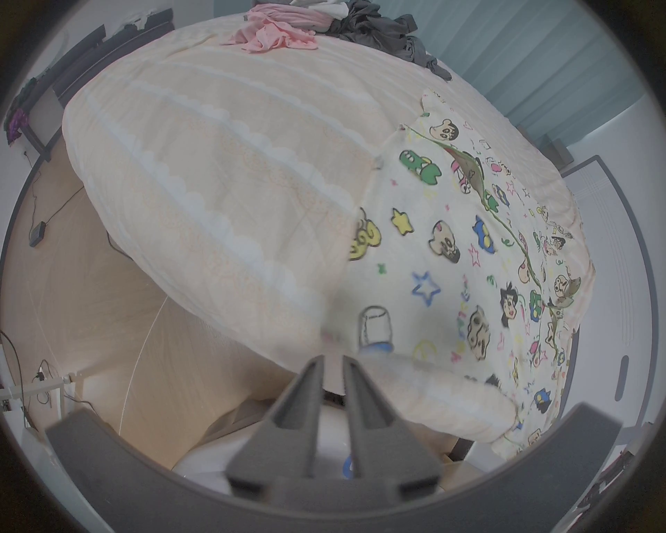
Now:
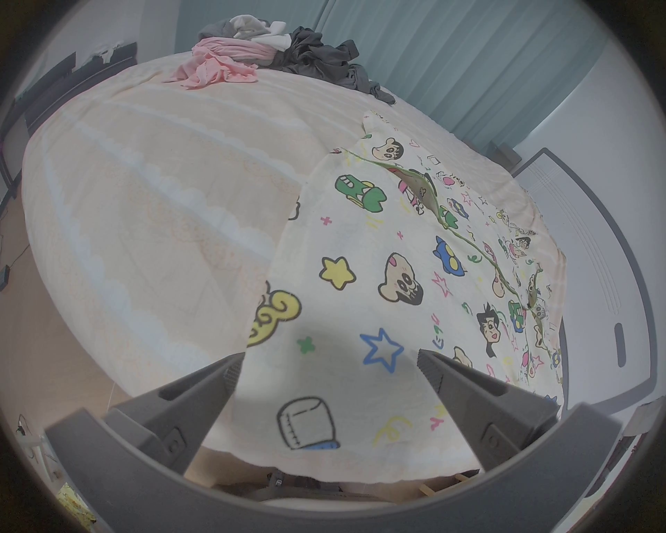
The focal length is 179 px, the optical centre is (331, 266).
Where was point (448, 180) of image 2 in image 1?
[496, 167]
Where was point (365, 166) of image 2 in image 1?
[424, 143]
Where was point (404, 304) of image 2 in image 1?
[445, 259]
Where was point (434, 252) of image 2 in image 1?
[473, 228]
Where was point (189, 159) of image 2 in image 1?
[274, 120]
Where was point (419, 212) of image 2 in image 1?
[466, 191]
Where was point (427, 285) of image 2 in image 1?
[464, 252]
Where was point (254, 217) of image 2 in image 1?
[337, 175]
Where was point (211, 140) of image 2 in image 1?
[291, 105]
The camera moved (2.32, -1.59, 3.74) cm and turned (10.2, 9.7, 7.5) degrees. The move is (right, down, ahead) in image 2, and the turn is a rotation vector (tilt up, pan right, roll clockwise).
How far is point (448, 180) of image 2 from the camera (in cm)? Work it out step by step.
Match in image 1: (496, 167)
Lens distortion: too large to triangulate
Estimated depth ≈ 27.5 cm
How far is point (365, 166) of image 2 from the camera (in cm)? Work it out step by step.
Match in image 1: (424, 143)
Lens distortion: too large to triangulate
Estimated depth ≈ 17.0 cm
